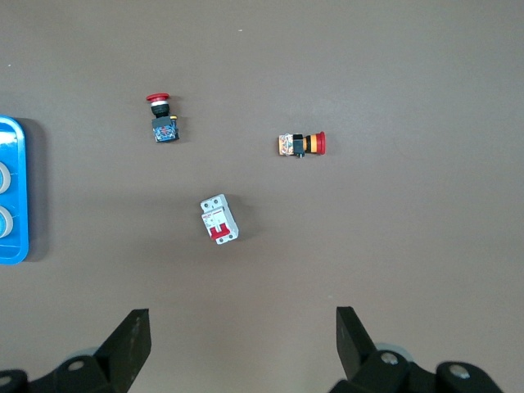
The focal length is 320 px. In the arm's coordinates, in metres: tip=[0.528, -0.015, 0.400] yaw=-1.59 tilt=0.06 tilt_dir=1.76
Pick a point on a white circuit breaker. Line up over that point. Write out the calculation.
White circuit breaker: at (221, 225)
Where the gripper would land: (268, 202)
Gap right in the image ~ -0.072 m
Gap up in the image ~ -0.028 m
Image right, in the arm's axes = (cos(yaw), sin(yaw)) = (cos(-1.59), sin(-1.59)) = (-0.019, -1.000)
Image up, in the arm's axes = (-sin(yaw), cos(yaw)) = (1.000, -0.019)
Move = gap right * image right + gap up * image up = -0.072 * (-0.019, -1.000) + (-0.028) * (1.000, -0.019) = (-0.027, 0.073) m
New position = tip + move = (0.528, -0.015) + (-0.027, 0.073) = (0.501, 0.058) m
Distance to move = sqrt((-0.027)**2 + 0.073**2) = 0.078 m
Lined up already (within 0.02 m)? 0.078 >= 0.02, so no
